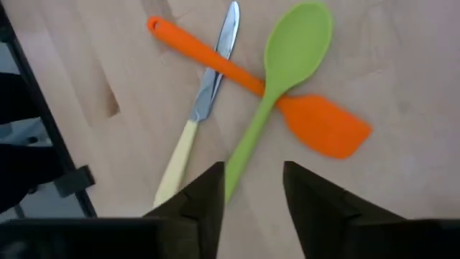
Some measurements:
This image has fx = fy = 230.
For alignment with the green spoon @ (297, 44), how should the TCP move sideways and vertically in the tool frame? No need to be exact. right by 4 centimeters, then up by 6 centimeters
In the wrist camera image, what side-to-side and up-down translation aligns the tool tip with the cream-handled knife @ (169, 183)? No need to be exact. left by 7 centimeters, then down by 8 centimeters
Figure out whether the orange spatula @ (325, 126) lies left or right of the hand. right
